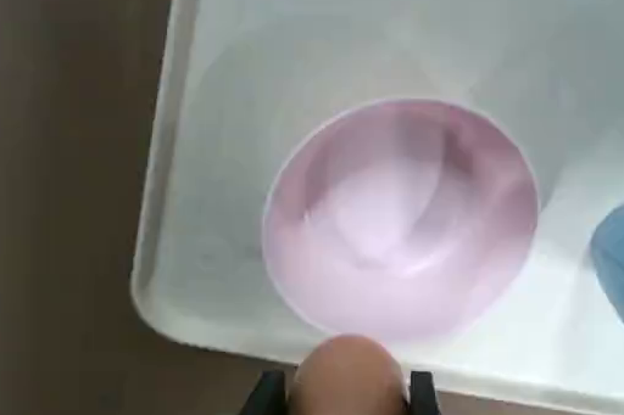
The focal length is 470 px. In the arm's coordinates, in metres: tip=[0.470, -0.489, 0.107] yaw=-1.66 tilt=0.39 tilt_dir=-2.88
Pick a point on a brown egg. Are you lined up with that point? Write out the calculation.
Brown egg: at (344, 414)
Spot straight below the gripper: (348, 394)
Offset right in the picture ≈ -0.003 m
Offset up in the picture ≈ 0.009 m (as if seen from straight overhead; perspective puts the point's pixel below the landing spot)
Picture right, in the arm's axes = (cos(yaw), sin(yaw)) = (cos(-1.66), sin(-1.66)) = (-0.089, -0.996)
Picture up, in the arm's axes = (-sin(yaw), cos(yaw)) = (0.996, -0.089)
Move = offset right * picture right + offset up * picture up = -0.003 * (-0.089, -0.996) + 0.009 * (0.996, -0.089) = (0.009, 0.002) m
Goal = tip + move = (0.470, -0.489) + (0.009, 0.002) = (0.479, -0.487) m
Length of the move = sqrt(0.009^2 + 0.002^2) = 0.009 m
Lined up (within 0.02 m)? 0.009 < 0.02, so yes
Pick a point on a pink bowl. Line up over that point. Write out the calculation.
Pink bowl: at (401, 217)
Spot straight below the gripper: (348, 394)
Offset right in the picture ≈ 0.036 m
Offset up in the picture ≈ 0.014 m
Picture right, in the arm's axes = (cos(yaw), sin(yaw)) = (cos(-1.66), sin(-1.66)) = (-0.089, -0.996)
Picture up, in the arm's axes = (-sin(yaw), cos(yaw)) = (0.996, -0.089)
Move = offset right * picture right + offset up * picture up = 0.036 * (-0.089, -0.996) + 0.014 * (0.996, -0.089) = (0.011, -0.037) m
Goal = tip + move = (0.470, -0.489) + (0.011, -0.037) = (0.481, -0.526) m
Length of the move = sqrt(0.011^2 + (-0.037)^2) = 0.039 m
Lined up before moving (within 0.02 m)? 0.039 >= 0.02, so no
